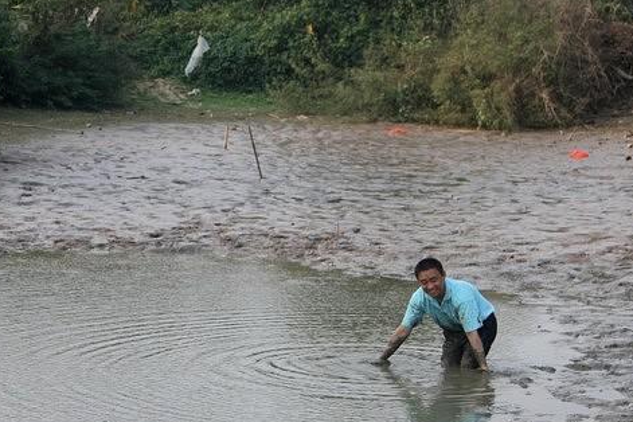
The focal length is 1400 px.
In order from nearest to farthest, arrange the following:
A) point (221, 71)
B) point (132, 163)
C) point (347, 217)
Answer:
point (347, 217) < point (132, 163) < point (221, 71)

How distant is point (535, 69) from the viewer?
25716mm

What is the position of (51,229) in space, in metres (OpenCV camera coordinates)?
(-2.91, 0.20, 15.34)

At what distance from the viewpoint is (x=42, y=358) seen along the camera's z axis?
32.2ft

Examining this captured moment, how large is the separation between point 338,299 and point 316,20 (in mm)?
20806

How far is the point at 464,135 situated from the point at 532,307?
13.7 meters

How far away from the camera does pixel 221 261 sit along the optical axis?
547 inches

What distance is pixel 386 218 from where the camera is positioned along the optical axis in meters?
16.3

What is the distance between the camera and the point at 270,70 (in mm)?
32799

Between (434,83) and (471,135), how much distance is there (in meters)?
1.87

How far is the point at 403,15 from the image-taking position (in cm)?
3081

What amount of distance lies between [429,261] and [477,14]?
62.6ft

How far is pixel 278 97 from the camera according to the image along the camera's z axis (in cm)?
3070

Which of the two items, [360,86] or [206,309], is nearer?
[206,309]

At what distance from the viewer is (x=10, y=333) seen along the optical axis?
10.5m

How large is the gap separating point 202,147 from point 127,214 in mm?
6294

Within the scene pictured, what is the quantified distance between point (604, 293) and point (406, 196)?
6006 millimetres

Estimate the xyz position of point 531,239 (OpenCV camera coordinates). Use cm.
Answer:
(225, 31, 1478)

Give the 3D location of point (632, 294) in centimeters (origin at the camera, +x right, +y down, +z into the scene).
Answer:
(269, 72, 1201)

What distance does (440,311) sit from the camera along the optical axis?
9590 millimetres

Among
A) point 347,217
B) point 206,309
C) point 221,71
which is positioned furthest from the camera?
point 221,71

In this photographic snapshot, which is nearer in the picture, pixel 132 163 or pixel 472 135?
pixel 132 163

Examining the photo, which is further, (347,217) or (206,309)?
(347,217)
